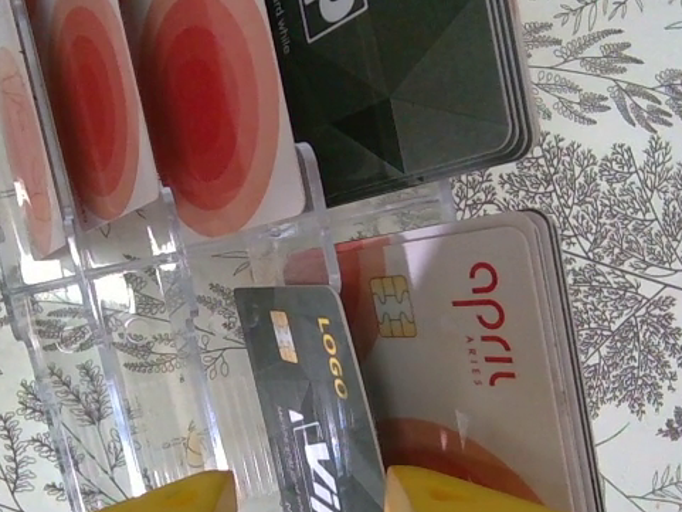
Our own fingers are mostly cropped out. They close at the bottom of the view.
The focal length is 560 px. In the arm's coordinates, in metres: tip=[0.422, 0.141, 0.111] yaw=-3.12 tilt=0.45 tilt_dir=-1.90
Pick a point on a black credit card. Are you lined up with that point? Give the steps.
Black credit card: pixel (315, 404)
Where the gripper would land: (291, 449)
Gap right in the picture ≈ 0.004 m
Gap up in the picture ≈ 0.011 m
Picture right, in the arm's axes = (cos(yaw), sin(yaw)) = (cos(-3.12), sin(-3.12)) = (-1.000, -0.022)
Picture up, in the arm's axes = (-sin(yaw), cos(yaw)) = (0.022, -1.000)
Move = gap right * picture right + gap up * picture up = 0.004 * (-1.000, -0.022) + 0.011 * (0.022, -1.000) = (-0.004, -0.011) m
Target = tip + move = (0.422, 0.141) + (-0.004, -0.011) = (0.418, 0.130) m
Length of the move = sqrt((-0.004)^2 + (-0.011)^2) = 0.012 m
Lined up (within 0.02 m)? 0.012 < 0.02, so yes
